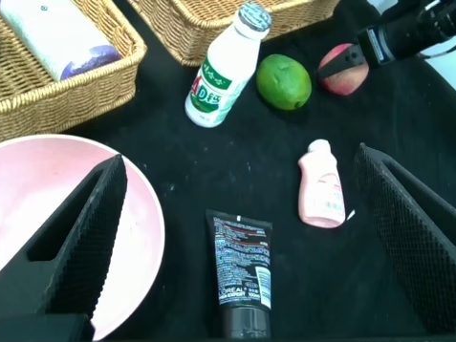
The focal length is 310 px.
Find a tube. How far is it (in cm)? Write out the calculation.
Position in the image: (239, 272)
Edges: (216, 275), (271, 275)
Size in pixels = 271 − 216 = 55 px
True size ≈ 5.1 cm
Distance = focal length × true size / size in pixels = 310 × 5.1 / 55 = 28.7 cm
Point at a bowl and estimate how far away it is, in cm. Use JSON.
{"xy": [1, 200], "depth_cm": 23.3}
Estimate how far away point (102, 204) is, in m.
0.09
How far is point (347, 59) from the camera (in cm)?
40.9
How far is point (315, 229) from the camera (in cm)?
35.8
